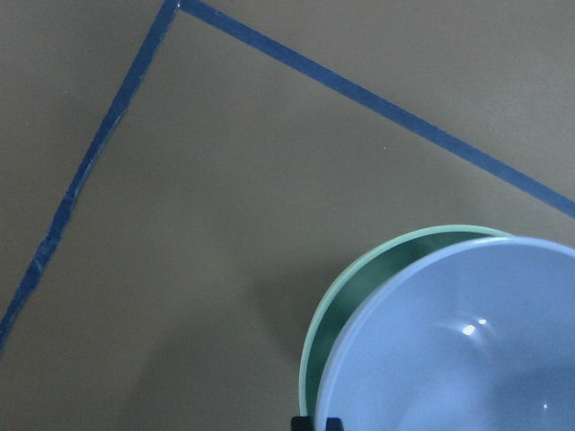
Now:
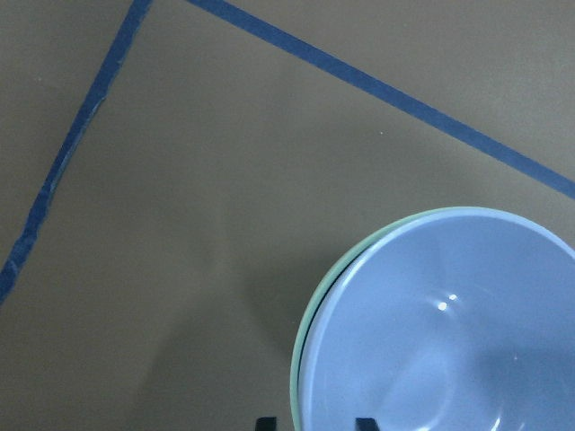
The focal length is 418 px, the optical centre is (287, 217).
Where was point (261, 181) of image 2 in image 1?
[271, 191]
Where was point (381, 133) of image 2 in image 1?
[384, 148]
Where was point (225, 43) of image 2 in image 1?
[239, 62]
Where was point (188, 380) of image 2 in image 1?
[197, 377]
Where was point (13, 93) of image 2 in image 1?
[42, 105]
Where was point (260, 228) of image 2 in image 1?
[268, 235]
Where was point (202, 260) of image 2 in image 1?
[214, 264]
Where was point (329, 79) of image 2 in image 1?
[336, 97]
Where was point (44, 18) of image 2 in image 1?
[73, 36]
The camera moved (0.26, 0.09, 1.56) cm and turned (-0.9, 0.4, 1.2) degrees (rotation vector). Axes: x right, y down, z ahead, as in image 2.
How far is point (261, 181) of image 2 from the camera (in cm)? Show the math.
Match in image 1: (271, 191)
Lens distortion: small
Corrected for the turn = (271, 191) rotated by (0.9, -0.4, -1.2) degrees = (267, 185)
Disparity in x = 267 - 261 = 6 px, too small to triangulate
Depth by eye ≈ 23.7 cm
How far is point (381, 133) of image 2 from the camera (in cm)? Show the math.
Match in image 1: (384, 148)
Lens distortion: small
Corrected for the turn = (384, 148) rotated by (0.9, -0.4, -1.2) degrees = (380, 139)
Disparity in y = 139 - 133 = 6 px, too small to triangulate
Depth by eye ≈ 24.3 cm
